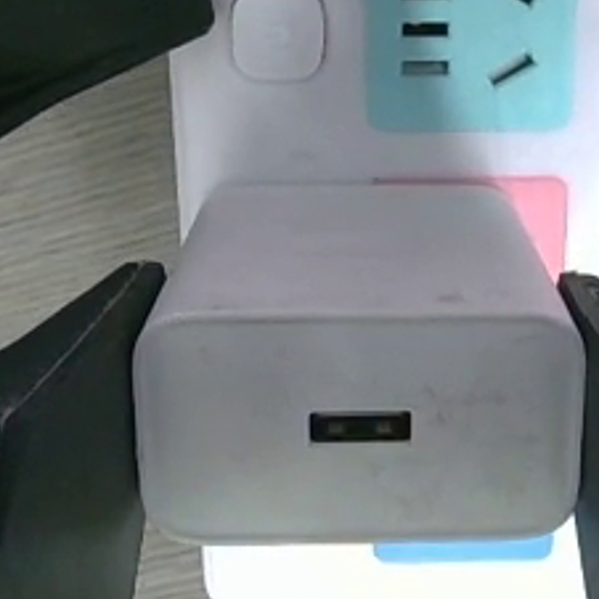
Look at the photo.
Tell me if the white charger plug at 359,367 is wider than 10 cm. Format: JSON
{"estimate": false}

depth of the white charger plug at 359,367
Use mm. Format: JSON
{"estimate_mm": 119}

